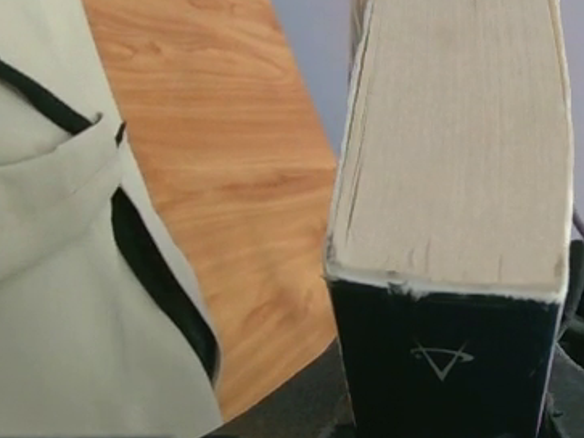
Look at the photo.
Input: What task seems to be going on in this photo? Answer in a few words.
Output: Handling a thick book
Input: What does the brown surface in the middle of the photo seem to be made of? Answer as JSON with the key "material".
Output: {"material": "wood or wood-look laminate"}
Input: Can you tell how far the point at (337, 260) is from the camera?
Output: 2.5 inches
Input: Straight-line distance, the book at pixel (456, 79) to the point at (253, 297)?
Output: 17.9 inches
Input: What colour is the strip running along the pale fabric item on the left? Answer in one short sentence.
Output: The strip is black.
